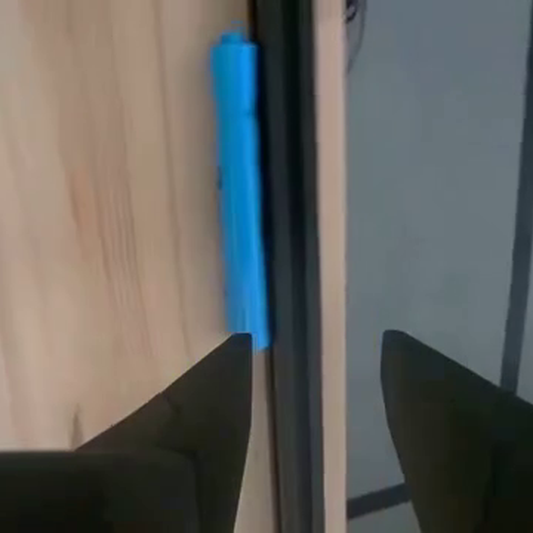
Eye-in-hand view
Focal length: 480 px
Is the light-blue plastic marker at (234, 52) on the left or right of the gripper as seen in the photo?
Left
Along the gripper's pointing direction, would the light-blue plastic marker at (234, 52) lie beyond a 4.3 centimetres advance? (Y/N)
Y
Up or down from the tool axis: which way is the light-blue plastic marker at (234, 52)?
Up
